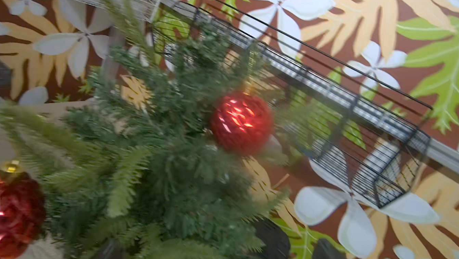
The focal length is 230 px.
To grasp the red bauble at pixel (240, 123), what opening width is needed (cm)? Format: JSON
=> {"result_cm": 5}
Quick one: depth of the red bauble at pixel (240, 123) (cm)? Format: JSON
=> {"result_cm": 18}
